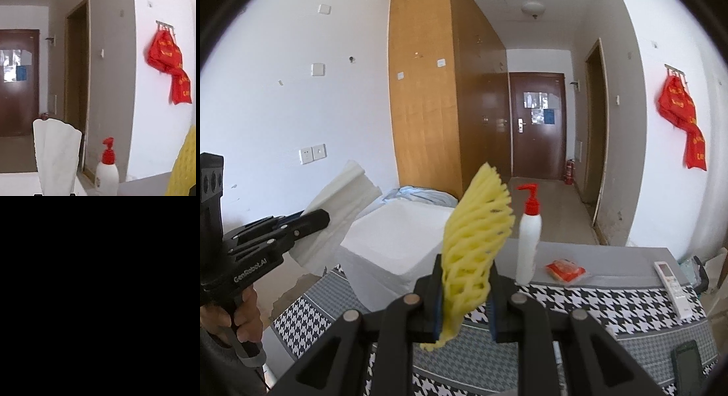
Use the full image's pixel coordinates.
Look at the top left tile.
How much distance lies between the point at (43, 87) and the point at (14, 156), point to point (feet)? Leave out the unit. 5.2
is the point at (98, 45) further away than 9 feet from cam nope
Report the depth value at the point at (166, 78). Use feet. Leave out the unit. 5.4
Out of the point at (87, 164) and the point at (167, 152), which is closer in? point at (167, 152)
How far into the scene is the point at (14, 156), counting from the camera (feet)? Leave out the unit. 8.5
